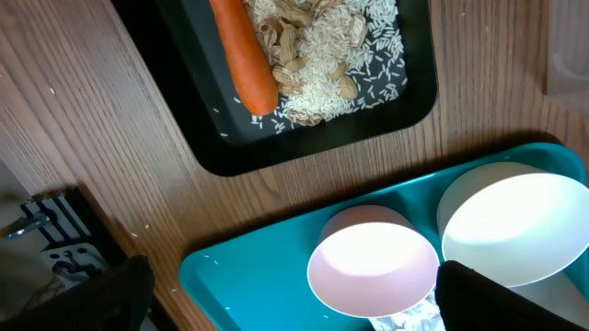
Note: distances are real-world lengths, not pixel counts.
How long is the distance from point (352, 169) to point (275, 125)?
0.271 feet

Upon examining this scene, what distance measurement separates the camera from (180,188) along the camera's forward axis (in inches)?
11.89

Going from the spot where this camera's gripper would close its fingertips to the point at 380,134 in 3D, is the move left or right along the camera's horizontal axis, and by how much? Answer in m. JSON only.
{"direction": "right", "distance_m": 0.065}

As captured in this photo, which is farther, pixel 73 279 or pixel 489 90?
pixel 73 279

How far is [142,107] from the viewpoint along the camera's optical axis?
0.865 ft

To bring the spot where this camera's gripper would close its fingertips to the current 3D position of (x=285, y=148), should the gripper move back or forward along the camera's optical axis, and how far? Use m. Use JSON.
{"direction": "forward", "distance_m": 0.157}

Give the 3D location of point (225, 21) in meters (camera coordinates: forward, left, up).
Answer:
(0.207, 0.049, 0.100)

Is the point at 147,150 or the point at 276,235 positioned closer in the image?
the point at 147,150

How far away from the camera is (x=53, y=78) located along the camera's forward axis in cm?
25.6

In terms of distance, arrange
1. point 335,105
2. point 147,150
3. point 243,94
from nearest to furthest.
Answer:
point 243,94
point 335,105
point 147,150

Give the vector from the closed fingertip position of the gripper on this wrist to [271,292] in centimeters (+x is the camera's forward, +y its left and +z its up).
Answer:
(26.5, 2.9, -12.0)

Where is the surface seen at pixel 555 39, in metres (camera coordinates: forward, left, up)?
(0.220, -0.193, 0.094)

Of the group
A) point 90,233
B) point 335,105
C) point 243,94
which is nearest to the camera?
point 243,94

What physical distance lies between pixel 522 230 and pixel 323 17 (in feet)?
0.888

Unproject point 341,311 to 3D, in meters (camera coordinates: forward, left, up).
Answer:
(0.299, -0.047, -0.146)

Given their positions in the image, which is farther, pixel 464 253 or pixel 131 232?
pixel 131 232

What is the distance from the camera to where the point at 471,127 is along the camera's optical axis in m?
0.255

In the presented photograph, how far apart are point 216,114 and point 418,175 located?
0.192 meters

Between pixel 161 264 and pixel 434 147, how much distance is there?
1.068ft

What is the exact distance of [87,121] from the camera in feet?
0.896

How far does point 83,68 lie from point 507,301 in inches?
12.34

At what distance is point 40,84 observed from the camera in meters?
0.259

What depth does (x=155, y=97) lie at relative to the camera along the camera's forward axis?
0.849 feet

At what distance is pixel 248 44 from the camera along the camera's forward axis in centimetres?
21.2

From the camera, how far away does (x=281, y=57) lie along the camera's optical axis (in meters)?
0.215

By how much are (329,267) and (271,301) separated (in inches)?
3.98

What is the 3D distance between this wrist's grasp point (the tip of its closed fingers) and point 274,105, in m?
0.163
